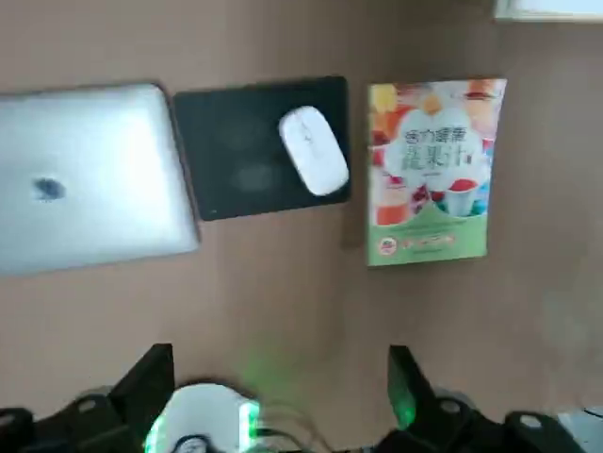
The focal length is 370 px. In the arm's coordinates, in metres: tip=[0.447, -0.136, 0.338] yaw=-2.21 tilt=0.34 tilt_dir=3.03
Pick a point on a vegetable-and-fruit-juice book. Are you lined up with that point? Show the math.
Vegetable-and-fruit-juice book: at (431, 139)
Spot straight below the gripper: (253, 163)
Offset right in the image ≈ 0.234 m
Offset up in the image ≈ 0.024 m
Image right, in the arm's axes = (cos(yaw), sin(yaw)) = (cos(-2.21), sin(-2.21)) = (-0.597, -0.803)
Image up, in the arm's axes = (-sin(yaw), cos(yaw)) = (0.803, -0.597)
Move = offset right × image right + offset up × image up = 0.234 × (-0.597, -0.803) + 0.024 × (0.803, -0.597) = (-0.120, -0.202) m
Goal = tip + move = (0.447, -0.136) + (-0.120, -0.202) = (0.327, -0.338) m
Distance to move = √((-0.120)² + (-0.202)²) = 0.235 m
Lined up (within 0.02 m)? 0.235 ≥ 0.02, so no
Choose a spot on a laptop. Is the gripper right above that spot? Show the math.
Laptop: at (95, 193)
Spot straight below the gripper: (253, 163)
Offset right in the image ≈ -0.193 m
Offset up in the image ≈ -0.027 m
Image right, in the arm's axes = (cos(yaw), sin(yaw)) = (cos(-2.21), sin(-2.21)) = (-0.597, -0.803)
Image up, in the arm's axes = (-sin(yaw), cos(yaw)) = (0.803, -0.597)
Move = offset right × image right + offset up × image up = -0.193 × (-0.597, -0.803) + (-0.027) × (0.803, -0.597) = (0.094, 0.171) m
Goal = tip + move = (0.447, -0.136) + (0.094, 0.171) = (0.541, 0.035) m
Distance to move = √(0.094² + 0.171²) = 0.195 m
Lined up (within 0.02 m)? 0.195 ≥ 0.02, so no
